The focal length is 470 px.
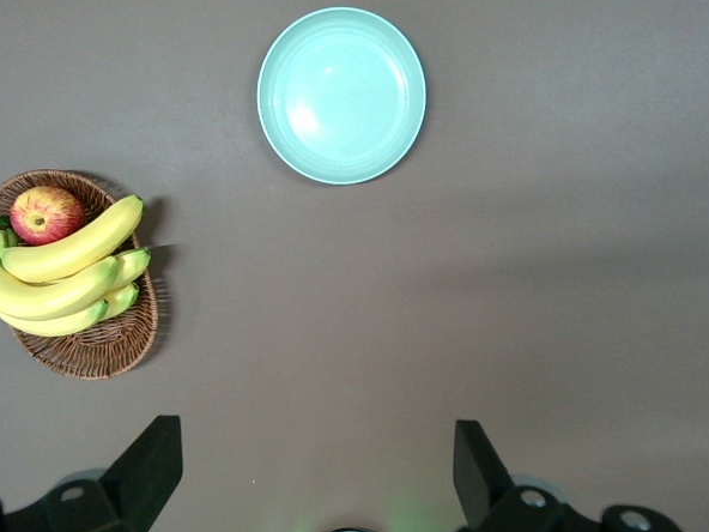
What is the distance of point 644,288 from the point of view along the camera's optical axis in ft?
2.041

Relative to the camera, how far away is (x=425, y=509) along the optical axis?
694mm

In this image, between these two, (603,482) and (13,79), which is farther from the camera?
(603,482)

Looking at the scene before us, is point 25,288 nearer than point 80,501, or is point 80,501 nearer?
point 80,501

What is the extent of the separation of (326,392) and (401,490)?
19.5 cm

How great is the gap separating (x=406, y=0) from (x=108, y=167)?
1.381ft

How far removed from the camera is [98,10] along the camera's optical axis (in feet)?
1.793

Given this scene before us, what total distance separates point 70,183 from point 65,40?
17.2 centimetres

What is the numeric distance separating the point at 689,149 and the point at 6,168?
86.7 centimetres

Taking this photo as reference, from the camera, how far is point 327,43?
0.552 metres

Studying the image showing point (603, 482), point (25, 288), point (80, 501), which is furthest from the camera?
point (603, 482)

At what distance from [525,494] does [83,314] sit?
566 millimetres

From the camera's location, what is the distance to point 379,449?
67.3 cm

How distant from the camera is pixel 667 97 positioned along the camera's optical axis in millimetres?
571

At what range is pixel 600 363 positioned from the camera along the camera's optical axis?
0.645 metres

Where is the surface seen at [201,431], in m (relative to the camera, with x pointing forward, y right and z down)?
(0.668, -0.223, 0.242)

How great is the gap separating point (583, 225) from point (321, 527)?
0.579 meters

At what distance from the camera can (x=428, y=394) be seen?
2.146ft

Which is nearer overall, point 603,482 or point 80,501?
point 80,501

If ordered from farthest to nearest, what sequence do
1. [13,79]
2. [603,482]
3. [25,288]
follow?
[603,482] → [13,79] → [25,288]

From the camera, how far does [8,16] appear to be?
1.797 ft

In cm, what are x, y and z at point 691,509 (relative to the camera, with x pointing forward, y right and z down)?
(69.4, 50.4, 36.5)

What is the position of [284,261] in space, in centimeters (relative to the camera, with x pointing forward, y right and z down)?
(61.3, -9.3, -0.5)
